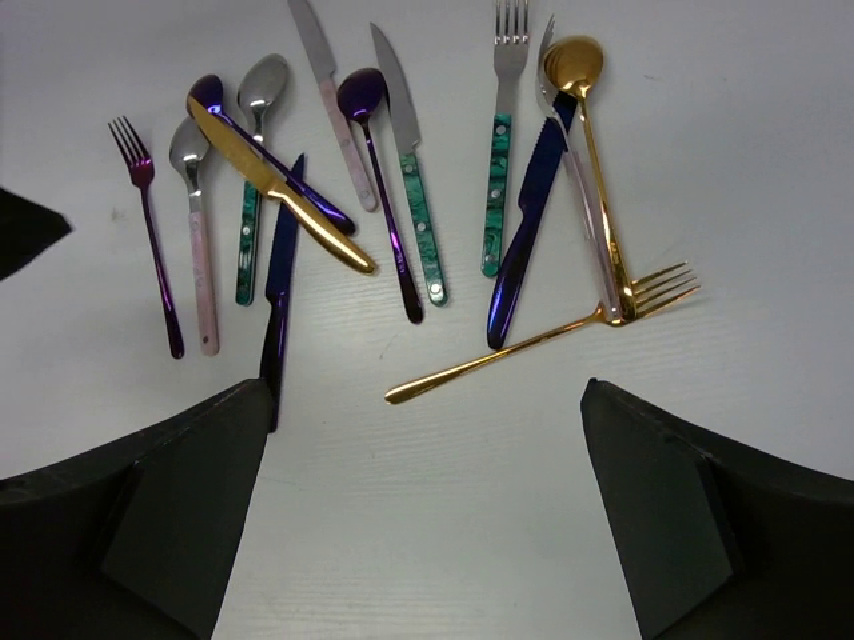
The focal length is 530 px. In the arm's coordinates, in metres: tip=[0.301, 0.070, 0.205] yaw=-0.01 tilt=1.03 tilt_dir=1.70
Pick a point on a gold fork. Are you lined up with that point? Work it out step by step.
Gold fork: pixel (534, 340)
Spot straight below the gripper: (501, 396)
Error right in the image ≈ 0.023 m
Error up in the image ≈ 0.035 m
Image right, in the arm's axes = (cos(yaw), sin(yaw)) = (cos(-0.01), sin(-0.01)) = (1.000, -0.010)
Image up, in the arm's axes = (-sin(yaw), cos(yaw)) = (0.010, 1.000)
Move = error right × image right + error up × image up = 0.023 × (1.000, -0.010) + 0.035 × (0.010, 1.000) = (0.023, 0.035) m
New position = tip + move = (0.301, 0.070) + (0.023, 0.035) = (0.324, 0.105) m
Distance to move = √(0.023² + 0.035²) = 0.042 m
Lined up (within 0.02 m)? 0.042 ≥ 0.02, so no
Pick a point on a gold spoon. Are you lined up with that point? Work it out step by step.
Gold spoon: pixel (594, 160)
Spot straight below the gripper: (501, 396)
Error right in the image ≈ 0.067 m
Error up in the image ≈ 0.155 m
Image right, in the arm's axes = (cos(yaw), sin(yaw)) = (cos(-0.01), sin(-0.01)) = (1.000, -0.010)
Image up, in the arm's axes = (-sin(yaw), cos(yaw)) = (0.010, 1.000)
Move = error right × image right + error up × image up = 0.067 × (1.000, -0.010) + 0.155 × (0.010, 1.000) = (0.069, 0.154) m
New position = tip + move = (0.301, 0.070) + (0.069, 0.154) = (0.370, 0.224) m
Distance to move = √(0.069² + 0.154²) = 0.169 m
Lined up (within 0.02 m)? 0.169 ≥ 0.02, so no
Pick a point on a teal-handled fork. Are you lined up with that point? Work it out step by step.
Teal-handled fork: pixel (497, 148)
Spot straight below the gripper: (501, 396)
Error right in the image ≈ 0.003 m
Error up in the image ≈ 0.169 m
Image right, in the arm's axes = (cos(yaw), sin(yaw)) = (cos(-0.01), sin(-0.01)) = (1.000, -0.010)
Image up, in the arm's axes = (-sin(yaw), cos(yaw)) = (0.010, 1.000)
Move = error right × image right + error up × image up = 0.003 × (1.000, -0.010) + 0.169 × (0.010, 1.000) = (0.005, 0.169) m
New position = tip + move = (0.301, 0.070) + (0.005, 0.169) = (0.306, 0.239) m
Distance to move = √(0.005² + 0.169²) = 0.169 m
Lined up (within 0.02 m)? 0.169 ≥ 0.02, so no
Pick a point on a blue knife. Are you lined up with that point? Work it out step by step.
Blue knife: pixel (527, 227)
Spot straight below the gripper: (501, 396)
Error right in the image ≈ 0.022 m
Error up in the image ≈ 0.112 m
Image right, in the arm's axes = (cos(yaw), sin(yaw)) = (cos(-0.01), sin(-0.01)) = (1.000, -0.010)
Image up, in the arm's axes = (-sin(yaw), cos(yaw)) = (0.010, 1.000)
Move = error right × image right + error up × image up = 0.022 × (1.000, -0.010) + 0.112 × (0.010, 1.000) = (0.023, 0.112) m
New position = tip + move = (0.301, 0.070) + (0.023, 0.112) = (0.324, 0.182) m
Distance to move = √(0.023² + 0.112²) = 0.114 m
Lined up (within 0.02 m)? 0.114 ≥ 0.02, so no
